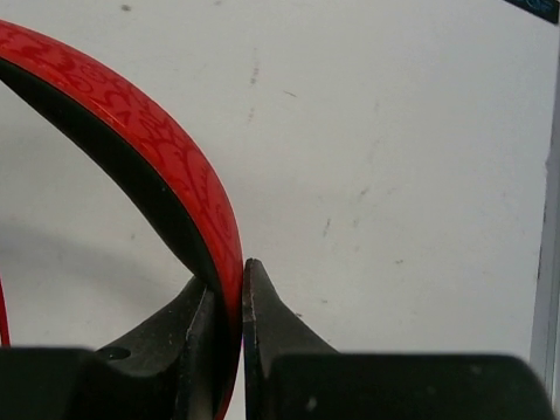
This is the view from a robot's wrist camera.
depth from camera for the surface at (341,164)
(Unit: inches) Just the number.
Answer:
14.3
How far away from the viewer does the headband seen at (113,108) sit? (Unit: inches) Just the number.
Answer:
4.0
Please tell me the depth of the metal rail seen at (555,224) as seen from the camera. (Unit: inches) Just the number.
Answer:
16.5
depth from camera for the surface at (71,304)
(Unit: inches) Just the number.
Answer:
11.1
